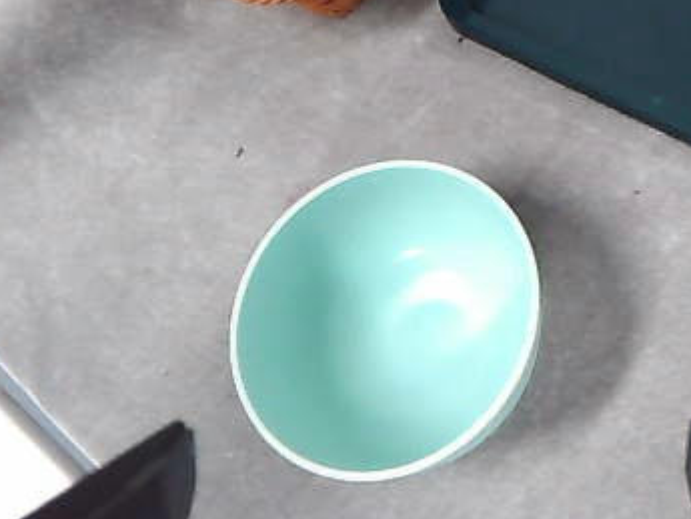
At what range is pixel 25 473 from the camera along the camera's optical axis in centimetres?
43.9

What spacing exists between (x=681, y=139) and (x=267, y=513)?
0.228 m

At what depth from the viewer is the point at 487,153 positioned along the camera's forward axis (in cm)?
39.4

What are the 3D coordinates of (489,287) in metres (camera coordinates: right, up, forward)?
(0.059, -0.012, 0.365)

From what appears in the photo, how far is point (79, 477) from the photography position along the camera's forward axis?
1.403 feet

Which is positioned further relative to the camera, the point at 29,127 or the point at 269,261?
the point at 29,127

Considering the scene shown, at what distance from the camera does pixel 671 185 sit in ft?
1.150

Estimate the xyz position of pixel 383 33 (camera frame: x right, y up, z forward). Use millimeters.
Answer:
(19, 112, 442)

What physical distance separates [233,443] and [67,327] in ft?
0.380

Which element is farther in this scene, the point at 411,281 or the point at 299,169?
the point at 299,169

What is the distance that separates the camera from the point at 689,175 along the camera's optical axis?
349mm

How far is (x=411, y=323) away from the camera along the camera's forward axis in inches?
14.86

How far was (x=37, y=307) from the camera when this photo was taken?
472 millimetres

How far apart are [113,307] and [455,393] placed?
0.185 m

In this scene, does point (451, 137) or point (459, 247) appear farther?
point (451, 137)

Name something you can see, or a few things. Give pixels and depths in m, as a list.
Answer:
- teal bowl (387,321): 0.381 m

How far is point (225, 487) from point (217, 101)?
0.195 meters

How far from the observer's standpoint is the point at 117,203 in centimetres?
47.6
